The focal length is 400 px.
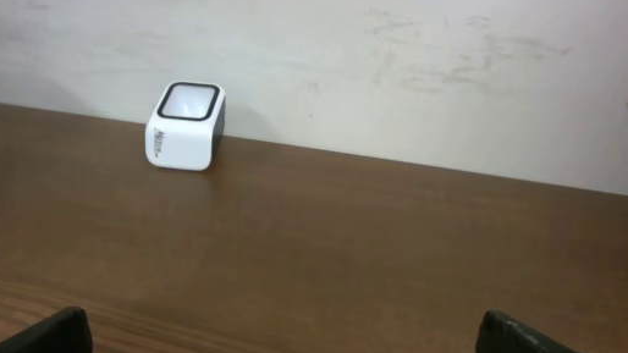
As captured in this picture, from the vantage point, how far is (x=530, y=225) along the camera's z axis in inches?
19.66

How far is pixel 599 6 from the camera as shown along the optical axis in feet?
1.659

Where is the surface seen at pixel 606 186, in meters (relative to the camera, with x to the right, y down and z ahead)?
(0.423, 0.015, 0.607)

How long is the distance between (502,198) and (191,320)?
17.26 inches

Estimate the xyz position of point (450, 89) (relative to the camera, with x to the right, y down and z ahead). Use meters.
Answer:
(0.189, -0.121, 0.573)

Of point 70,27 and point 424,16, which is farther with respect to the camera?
point 70,27

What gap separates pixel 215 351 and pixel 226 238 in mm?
138

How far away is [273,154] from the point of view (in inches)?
23.64

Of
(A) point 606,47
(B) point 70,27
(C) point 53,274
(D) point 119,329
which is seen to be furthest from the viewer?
(B) point 70,27

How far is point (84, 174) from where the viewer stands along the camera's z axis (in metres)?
0.490

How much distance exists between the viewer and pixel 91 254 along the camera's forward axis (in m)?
0.359

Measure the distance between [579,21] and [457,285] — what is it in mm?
374

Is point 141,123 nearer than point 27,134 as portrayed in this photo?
No

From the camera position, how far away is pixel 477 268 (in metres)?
0.411

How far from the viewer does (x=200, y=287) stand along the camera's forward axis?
0.338 meters

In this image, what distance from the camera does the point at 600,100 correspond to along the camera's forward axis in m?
0.554

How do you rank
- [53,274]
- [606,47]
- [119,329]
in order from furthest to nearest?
[606,47], [53,274], [119,329]

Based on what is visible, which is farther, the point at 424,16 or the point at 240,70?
the point at 240,70

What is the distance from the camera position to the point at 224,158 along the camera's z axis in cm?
57.4

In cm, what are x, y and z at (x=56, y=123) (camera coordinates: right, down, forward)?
(-42.5, -8.7, 62.1)

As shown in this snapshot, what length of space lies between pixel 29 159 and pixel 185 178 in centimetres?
22.0

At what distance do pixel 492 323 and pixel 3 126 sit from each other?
2.446 ft

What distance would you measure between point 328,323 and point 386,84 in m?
0.373
